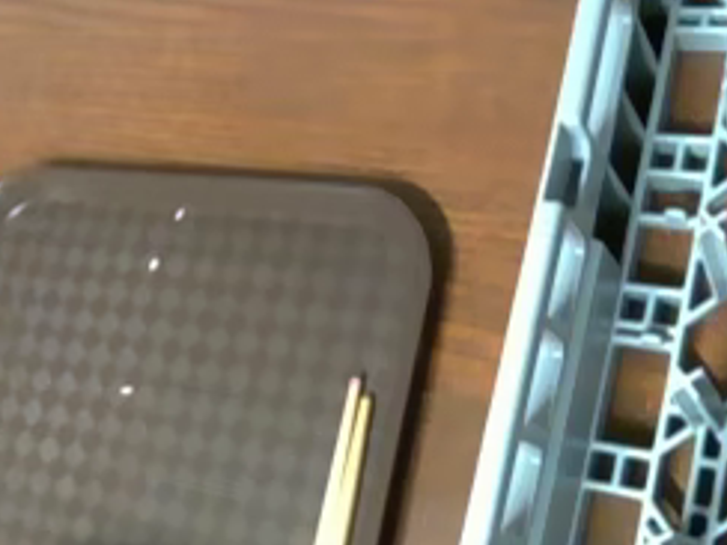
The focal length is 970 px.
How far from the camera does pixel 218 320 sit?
1.619 feet

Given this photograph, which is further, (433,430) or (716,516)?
(433,430)

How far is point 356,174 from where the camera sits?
489mm

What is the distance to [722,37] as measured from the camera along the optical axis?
411 mm

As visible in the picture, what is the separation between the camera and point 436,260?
45.4 centimetres

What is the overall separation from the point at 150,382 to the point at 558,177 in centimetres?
25.4

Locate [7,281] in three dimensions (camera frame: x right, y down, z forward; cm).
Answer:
(-20.2, 0.6, 56.4)

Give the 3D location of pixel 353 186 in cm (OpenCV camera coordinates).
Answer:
(-0.4, -4.2, 48.4)

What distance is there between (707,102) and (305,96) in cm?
20.7

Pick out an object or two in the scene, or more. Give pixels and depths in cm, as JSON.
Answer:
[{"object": "serving tray", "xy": [165, 379], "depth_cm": 49.7}]

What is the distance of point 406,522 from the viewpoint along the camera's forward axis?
1.375 ft

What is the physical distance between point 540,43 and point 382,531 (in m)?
0.240

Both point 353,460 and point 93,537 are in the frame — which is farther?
point 93,537

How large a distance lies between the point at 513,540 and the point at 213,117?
0.305m

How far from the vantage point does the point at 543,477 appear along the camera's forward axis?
34.0cm

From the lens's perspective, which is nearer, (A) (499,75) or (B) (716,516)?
(B) (716,516)

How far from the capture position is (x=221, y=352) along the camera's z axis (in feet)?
1.597

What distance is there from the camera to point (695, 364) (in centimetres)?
38.6
